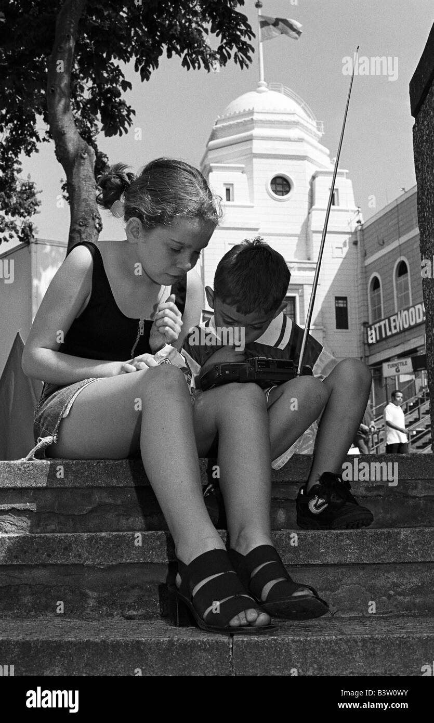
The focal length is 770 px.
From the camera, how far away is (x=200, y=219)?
2420 mm

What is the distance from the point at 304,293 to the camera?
30094 mm

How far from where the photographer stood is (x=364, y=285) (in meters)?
30.3

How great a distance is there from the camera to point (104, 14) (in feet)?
22.4

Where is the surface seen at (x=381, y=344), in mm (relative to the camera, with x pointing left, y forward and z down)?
(-6182, 28969, -653)

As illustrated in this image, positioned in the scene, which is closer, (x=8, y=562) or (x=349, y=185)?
(x=8, y=562)

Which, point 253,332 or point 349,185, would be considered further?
point 349,185

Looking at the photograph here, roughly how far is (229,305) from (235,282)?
8 cm

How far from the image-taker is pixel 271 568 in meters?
1.83

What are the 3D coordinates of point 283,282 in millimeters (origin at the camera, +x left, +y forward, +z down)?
(-232, 2691, -276)

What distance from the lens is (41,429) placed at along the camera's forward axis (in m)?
2.38

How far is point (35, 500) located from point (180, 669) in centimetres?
84

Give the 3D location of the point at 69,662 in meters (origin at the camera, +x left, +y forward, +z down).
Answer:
(0.31, 1.63, 0.64)

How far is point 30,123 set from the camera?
834 cm

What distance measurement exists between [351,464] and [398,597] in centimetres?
57

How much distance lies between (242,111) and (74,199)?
30.2 metres

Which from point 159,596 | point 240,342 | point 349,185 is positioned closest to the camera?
point 159,596

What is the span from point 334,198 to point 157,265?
30109 mm

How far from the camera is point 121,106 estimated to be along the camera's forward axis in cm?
771

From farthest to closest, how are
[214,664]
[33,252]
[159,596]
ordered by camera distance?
[33,252] > [159,596] > [214,664]

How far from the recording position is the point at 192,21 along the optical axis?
7.36m

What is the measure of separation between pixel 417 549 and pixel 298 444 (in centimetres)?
91
